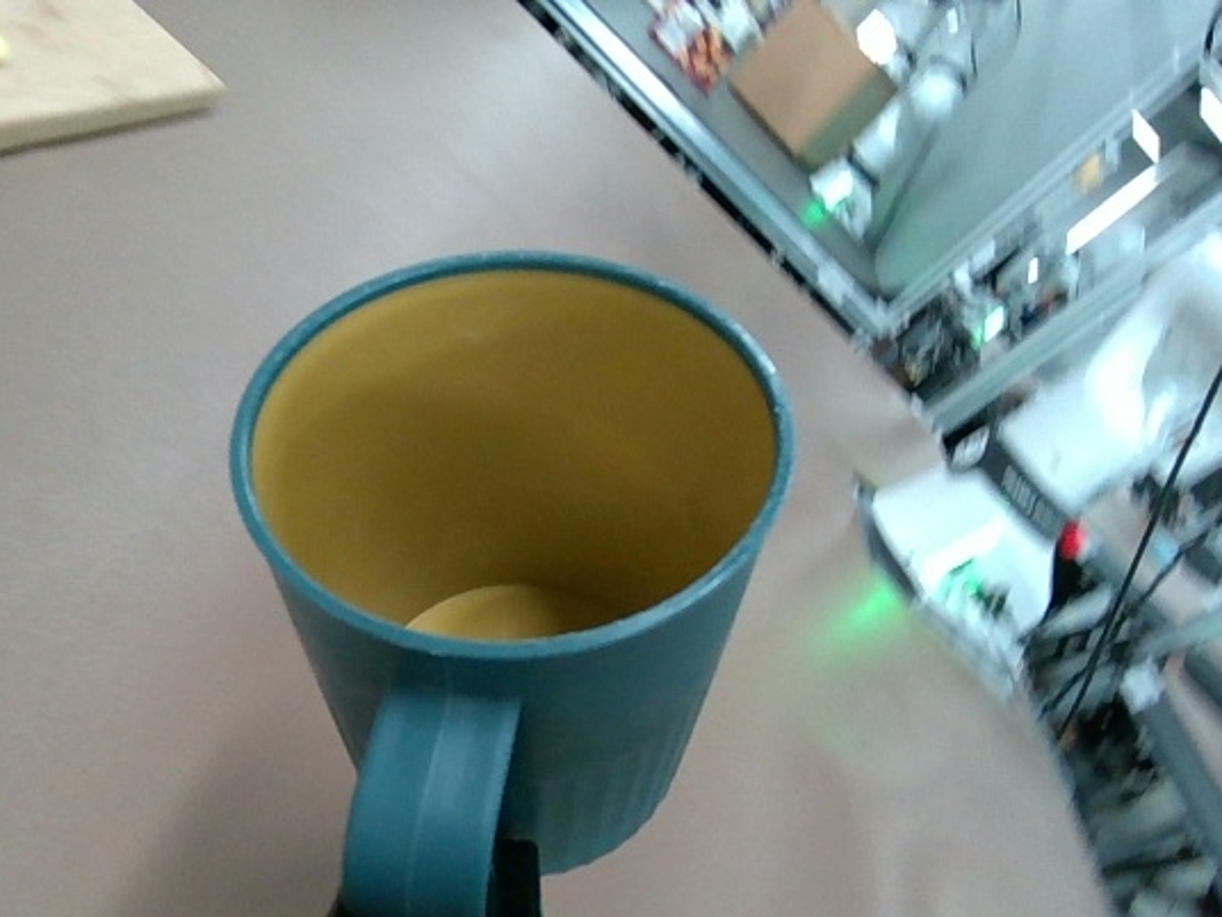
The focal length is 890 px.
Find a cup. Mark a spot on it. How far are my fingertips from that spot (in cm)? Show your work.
Where the fingertips would meet: pixel (444, 891), depth ≈ 16.4 cm
Cup: pixel (509, 461), depth ≈ 17.0 cm
Ahead = object depth - fingertip depth = 17.0 - 16.4 = 0.6 cm
Right of the fingertips ≈ 1.2 cm
Down from the fingertips ≈ -8.1 cm
Total distance = √(ahead² + right² + down²) = √(0.6² + 1.2² + (-8.1)²) = 8.2 cm
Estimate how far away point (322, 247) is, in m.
0.53
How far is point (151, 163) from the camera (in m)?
0.46
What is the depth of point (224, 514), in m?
0.35
